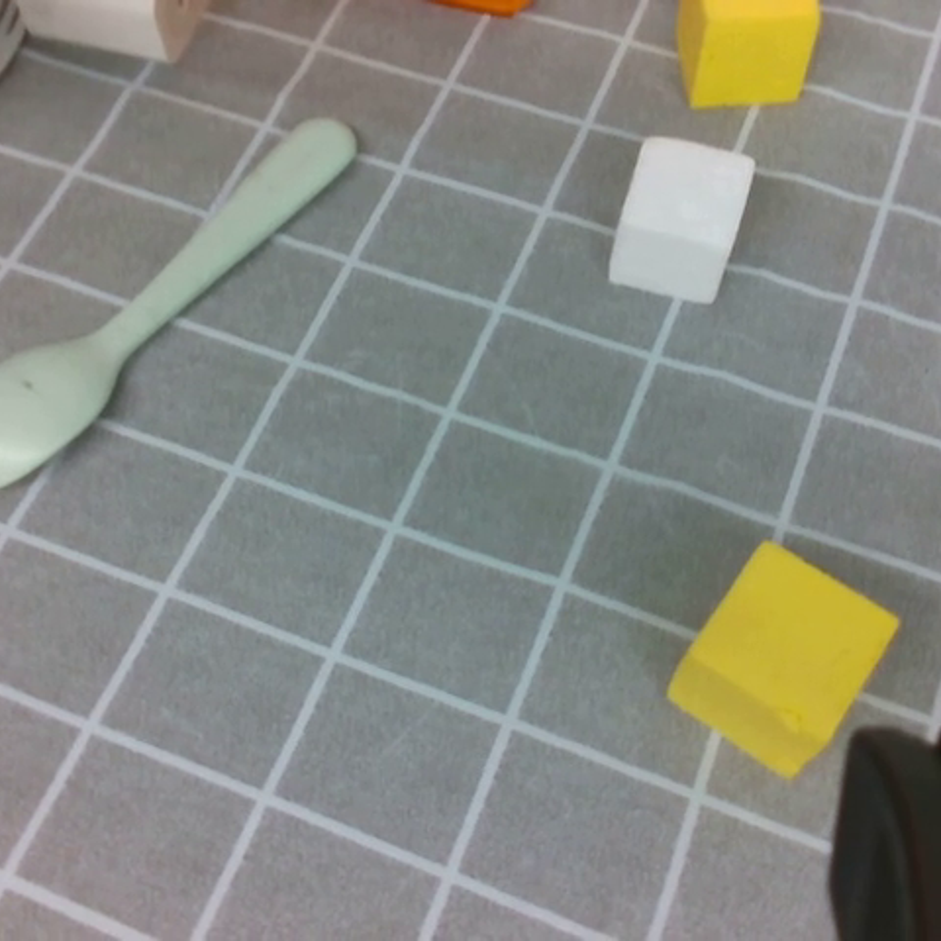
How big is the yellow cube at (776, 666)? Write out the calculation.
Real size ≈ 4.6 cm
Edge pixels: (732, 740), (831, 577)
Apparent size = sqrt((831 - 732)^2 + (740 - 577)^2) = 191 px
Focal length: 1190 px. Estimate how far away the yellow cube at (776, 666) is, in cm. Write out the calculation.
Depth = focal length * real size / apparent size = 1190 * 4.6 / 191 = 28.7 cm
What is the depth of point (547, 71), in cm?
39.1
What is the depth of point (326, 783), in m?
0.29
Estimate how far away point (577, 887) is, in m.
0.28
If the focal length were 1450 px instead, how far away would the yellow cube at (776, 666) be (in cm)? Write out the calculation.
Depth = focal length * real size / apparent size = 1450 * 4.6 / 191 = 34.9 cm
